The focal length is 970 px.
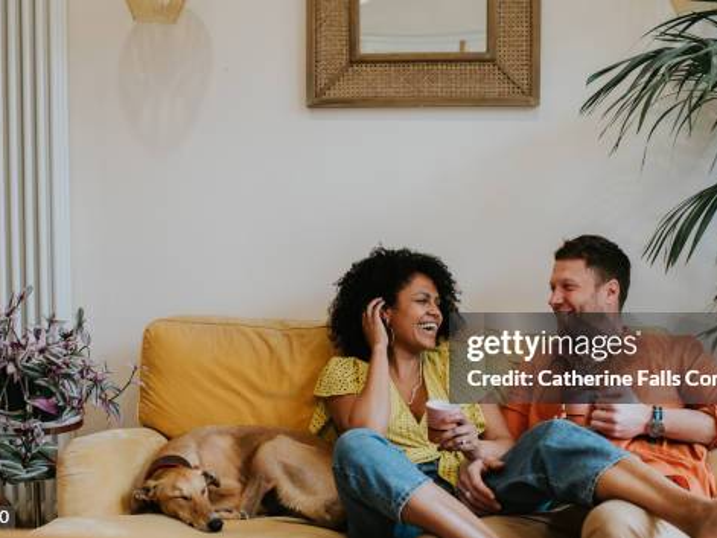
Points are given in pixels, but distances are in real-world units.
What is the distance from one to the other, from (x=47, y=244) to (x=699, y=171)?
1.90 meters

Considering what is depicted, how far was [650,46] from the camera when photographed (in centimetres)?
268

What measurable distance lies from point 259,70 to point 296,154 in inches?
10.4

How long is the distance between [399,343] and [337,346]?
0.59 ft

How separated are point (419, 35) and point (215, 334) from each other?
1011 mm

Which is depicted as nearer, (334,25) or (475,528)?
(475,528)

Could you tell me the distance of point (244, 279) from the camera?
290 cm

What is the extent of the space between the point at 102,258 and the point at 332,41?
3.13ft

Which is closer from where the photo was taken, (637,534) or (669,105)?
(637,534)

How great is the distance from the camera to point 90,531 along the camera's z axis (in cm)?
201

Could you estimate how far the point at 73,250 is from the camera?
2.96 m

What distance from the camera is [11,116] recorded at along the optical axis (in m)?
2.84

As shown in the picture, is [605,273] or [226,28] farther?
[226,28]

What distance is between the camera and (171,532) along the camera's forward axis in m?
2.07

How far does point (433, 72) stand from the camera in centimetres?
273

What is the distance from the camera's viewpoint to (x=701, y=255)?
2.73 m

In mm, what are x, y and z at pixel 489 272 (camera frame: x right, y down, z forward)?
(378, 9, 2796)

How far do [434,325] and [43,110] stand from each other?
4.35ft

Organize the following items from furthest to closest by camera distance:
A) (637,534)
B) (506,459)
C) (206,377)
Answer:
(206,377), (506,459), (637,534)

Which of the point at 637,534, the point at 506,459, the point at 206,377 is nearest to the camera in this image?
the point at 637,534

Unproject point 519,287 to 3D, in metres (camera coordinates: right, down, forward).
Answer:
(0.46, 0.05, 2.79)

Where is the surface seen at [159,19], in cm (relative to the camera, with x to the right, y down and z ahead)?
(-56, -70, 271)

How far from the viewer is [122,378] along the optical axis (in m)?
2.97
